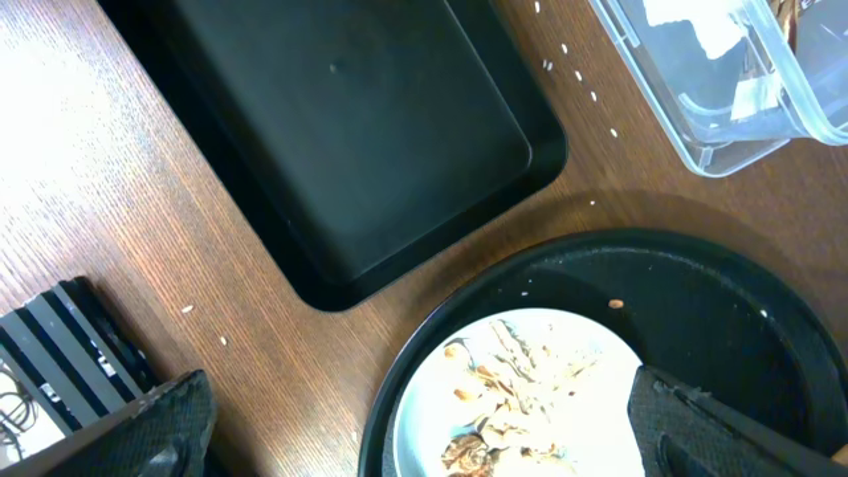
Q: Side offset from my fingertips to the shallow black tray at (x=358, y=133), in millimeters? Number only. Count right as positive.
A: -44
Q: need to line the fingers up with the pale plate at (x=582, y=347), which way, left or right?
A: right
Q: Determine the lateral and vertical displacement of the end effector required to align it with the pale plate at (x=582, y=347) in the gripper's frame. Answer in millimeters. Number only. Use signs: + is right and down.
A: [110, 128]
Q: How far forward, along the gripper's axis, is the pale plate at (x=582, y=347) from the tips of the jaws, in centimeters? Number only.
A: 17
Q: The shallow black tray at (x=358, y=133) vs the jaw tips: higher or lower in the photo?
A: higher
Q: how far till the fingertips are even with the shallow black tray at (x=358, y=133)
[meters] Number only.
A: 0.22
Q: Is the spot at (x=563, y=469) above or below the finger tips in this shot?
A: below
